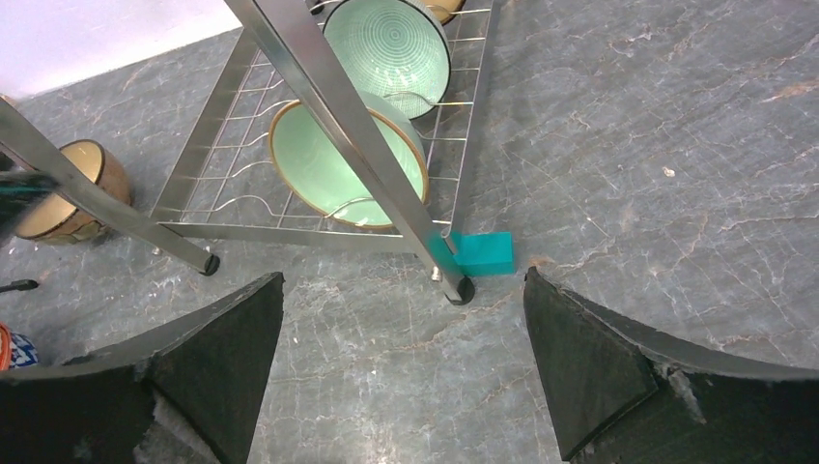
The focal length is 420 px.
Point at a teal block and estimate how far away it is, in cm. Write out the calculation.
Location: (478, 253)
Opposite edges: (483, 234), (484, 276)
Span in pixels = √((484 - 483)² + (276 - 234)²) = 42 px
Physical span ≈ 3.3 cm
Distance = focal length × physical span / span in pixels = 420 × 3.3 / 42 = 33.0 cm
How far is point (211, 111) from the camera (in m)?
0.514
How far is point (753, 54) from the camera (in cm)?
34.2
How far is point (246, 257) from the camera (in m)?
0.417
